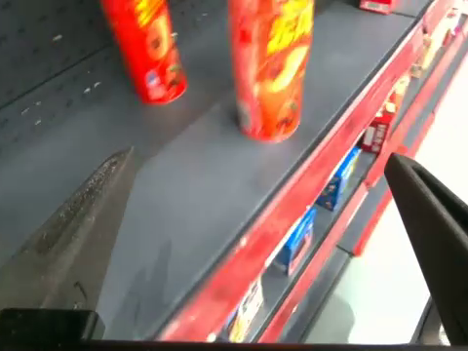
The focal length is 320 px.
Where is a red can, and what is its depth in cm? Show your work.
Location: (139, 19)
Edges: (123, 56), (172, 36)
Size in pixels = sqrt((172 - 123)^2 + (56 - 36)^2) = 53 px
Real size ≈ 6.1 cm
Distance from the camera = focal length * real size / size in pixels = 320 * 6.1 / 53 = 36.8 cm
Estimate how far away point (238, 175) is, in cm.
34.4
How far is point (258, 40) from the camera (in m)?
0.266
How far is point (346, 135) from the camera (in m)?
0.391
